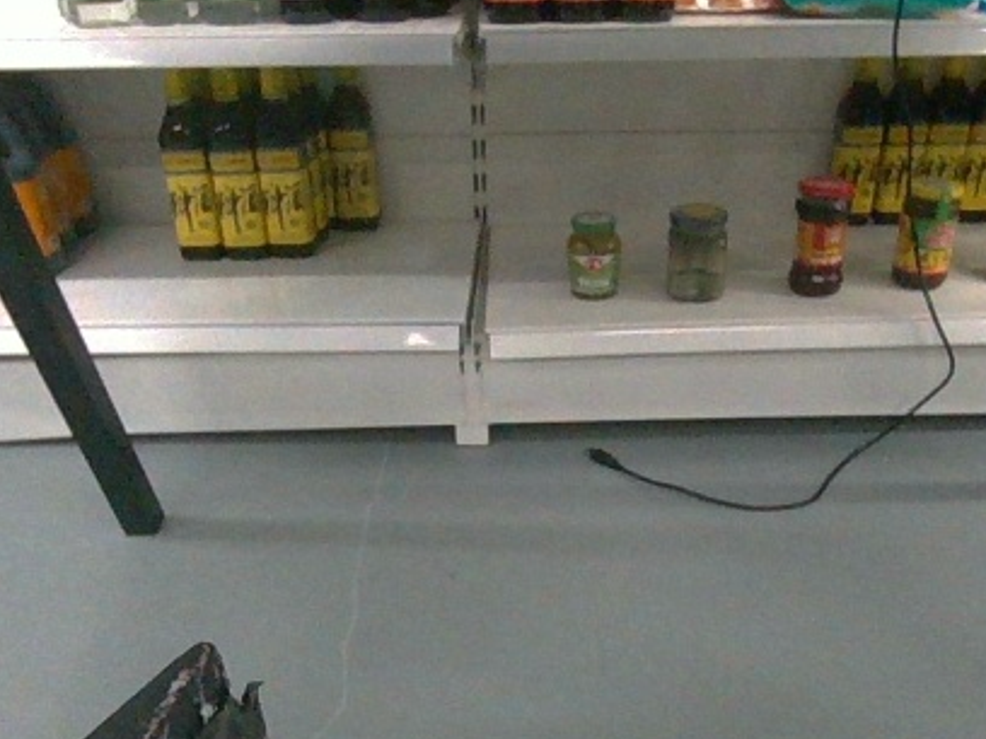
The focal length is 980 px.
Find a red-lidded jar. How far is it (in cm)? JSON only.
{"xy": [825, 196], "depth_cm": 114.0}
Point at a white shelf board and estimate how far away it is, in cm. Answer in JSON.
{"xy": [385, 291], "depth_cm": 120.8}
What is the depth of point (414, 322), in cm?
113.1
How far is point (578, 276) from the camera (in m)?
1.190
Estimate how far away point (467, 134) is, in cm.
139.2
